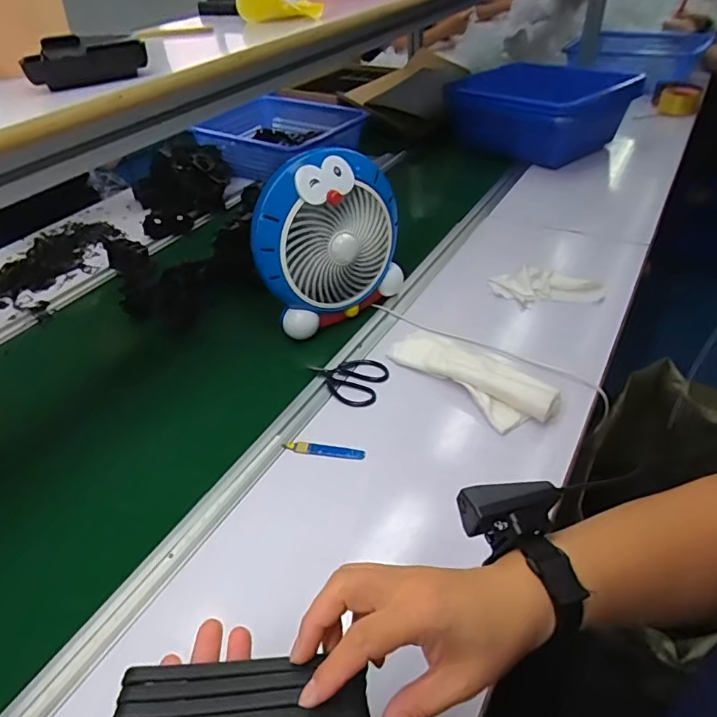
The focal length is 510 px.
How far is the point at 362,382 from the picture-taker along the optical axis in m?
0.684

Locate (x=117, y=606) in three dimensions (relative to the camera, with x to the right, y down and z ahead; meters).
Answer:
(-0.230, 0.236, 0.484)

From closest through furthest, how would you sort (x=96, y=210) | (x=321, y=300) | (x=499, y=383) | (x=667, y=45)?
1. (x=499, y=383)
2. (x=321, y=300)
3. (x=96, y=210)
4. (x=667, y=45)

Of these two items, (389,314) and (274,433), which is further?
(389,314)

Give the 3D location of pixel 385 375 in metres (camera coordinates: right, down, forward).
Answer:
(0.036, 0.023, 0.686)

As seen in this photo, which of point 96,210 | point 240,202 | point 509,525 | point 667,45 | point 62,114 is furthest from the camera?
point 667,45

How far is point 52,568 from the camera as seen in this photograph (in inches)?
37.23

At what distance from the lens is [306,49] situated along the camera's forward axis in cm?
64.9

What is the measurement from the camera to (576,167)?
1.191 metres

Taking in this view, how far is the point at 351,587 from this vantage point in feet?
0.993

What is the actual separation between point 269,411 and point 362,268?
47.9cm

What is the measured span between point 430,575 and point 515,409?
0.347m

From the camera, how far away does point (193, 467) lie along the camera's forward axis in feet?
3.551

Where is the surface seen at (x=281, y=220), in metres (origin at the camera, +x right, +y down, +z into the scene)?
(-0.101, -0.181, 0.668)

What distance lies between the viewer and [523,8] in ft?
7.564

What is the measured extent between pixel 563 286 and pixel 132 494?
35.48 inches

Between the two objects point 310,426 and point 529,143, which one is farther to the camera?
point 529,143

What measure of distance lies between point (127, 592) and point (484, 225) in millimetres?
874

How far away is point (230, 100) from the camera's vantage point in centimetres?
58.9

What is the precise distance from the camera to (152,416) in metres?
1.013

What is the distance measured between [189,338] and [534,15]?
86.11 inches

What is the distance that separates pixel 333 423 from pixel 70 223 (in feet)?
2.762

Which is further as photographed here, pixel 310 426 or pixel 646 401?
pixel 646 401
